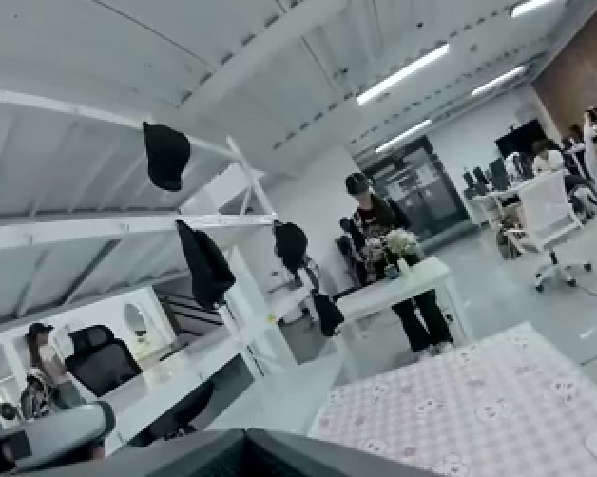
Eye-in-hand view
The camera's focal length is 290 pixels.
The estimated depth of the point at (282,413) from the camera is 100.8cm.
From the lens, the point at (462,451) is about 43.9cm away.
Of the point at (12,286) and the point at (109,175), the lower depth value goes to the point at (12,286).
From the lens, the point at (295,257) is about 150.0cm away.
